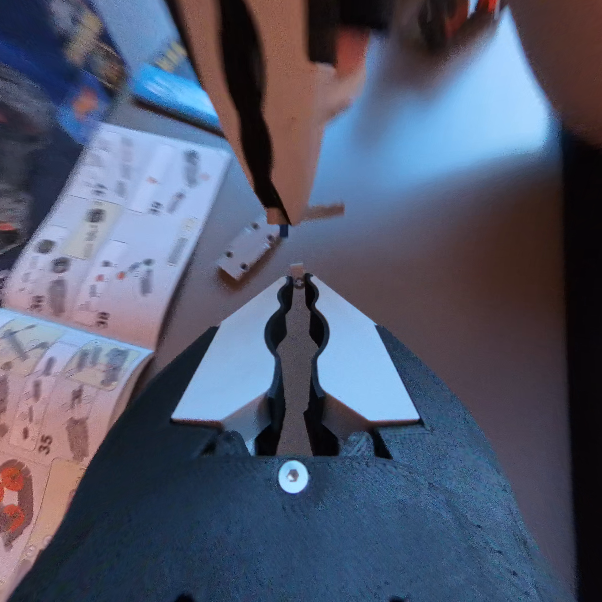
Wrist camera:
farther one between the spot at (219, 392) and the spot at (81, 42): the spot at (81, 42)
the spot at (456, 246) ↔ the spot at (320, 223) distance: 12 centimetres
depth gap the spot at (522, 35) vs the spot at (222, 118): 8 centimetres
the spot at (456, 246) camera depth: 22 centimetres
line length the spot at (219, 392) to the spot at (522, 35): 32 centimetres
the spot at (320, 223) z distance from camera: 22 centimetres
